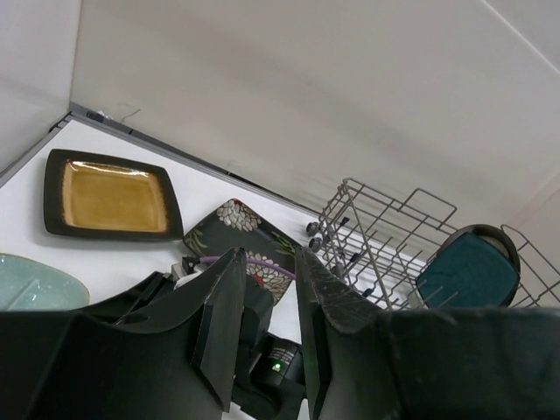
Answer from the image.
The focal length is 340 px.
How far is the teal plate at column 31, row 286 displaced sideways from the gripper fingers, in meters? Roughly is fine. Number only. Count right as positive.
-0.29
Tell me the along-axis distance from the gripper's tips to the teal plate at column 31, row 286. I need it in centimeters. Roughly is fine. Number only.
10
